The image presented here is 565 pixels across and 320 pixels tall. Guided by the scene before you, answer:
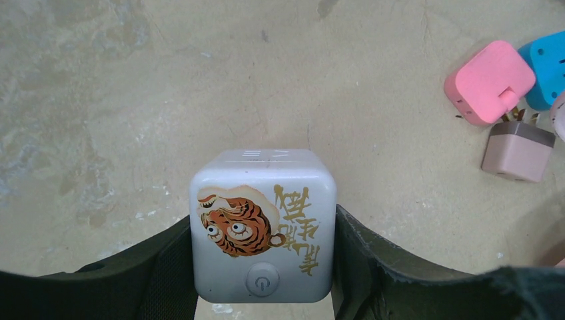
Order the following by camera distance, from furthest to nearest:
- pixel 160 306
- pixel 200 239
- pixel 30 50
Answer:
pixel 30 50 → pixel 200 239 → pixel 160 306

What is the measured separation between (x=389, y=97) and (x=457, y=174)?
93mm

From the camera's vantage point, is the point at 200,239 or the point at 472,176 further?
the point at 472,176

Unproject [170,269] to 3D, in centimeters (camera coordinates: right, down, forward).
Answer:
(-3.7, 3.4, 9.1)

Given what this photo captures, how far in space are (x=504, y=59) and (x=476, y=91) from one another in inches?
1.54

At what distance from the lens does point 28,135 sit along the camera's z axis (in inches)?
9.16

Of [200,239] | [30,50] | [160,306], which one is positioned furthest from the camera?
[30,50]

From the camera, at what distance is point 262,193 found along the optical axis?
4.05 inches

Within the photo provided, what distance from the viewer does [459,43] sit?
261mm

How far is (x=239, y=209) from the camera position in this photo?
0.338 ft

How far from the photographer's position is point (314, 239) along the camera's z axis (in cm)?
10.6

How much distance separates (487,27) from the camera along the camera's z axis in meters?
0.26

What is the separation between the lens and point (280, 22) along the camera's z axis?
0.25m

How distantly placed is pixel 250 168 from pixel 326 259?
0.04 metres

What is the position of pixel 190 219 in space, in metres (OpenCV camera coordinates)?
(-0.036, 0.021, 0.106)

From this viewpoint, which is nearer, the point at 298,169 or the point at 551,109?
the point at 298,169

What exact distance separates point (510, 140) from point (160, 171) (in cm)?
29.3

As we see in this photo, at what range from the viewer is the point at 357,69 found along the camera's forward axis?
25.4 centimetres

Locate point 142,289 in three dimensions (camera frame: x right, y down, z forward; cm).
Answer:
(-3.8, 3.3, 7.4)

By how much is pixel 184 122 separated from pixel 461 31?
26.4cm

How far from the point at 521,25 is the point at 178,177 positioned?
0.34 metres

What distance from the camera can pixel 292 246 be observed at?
10.6cm
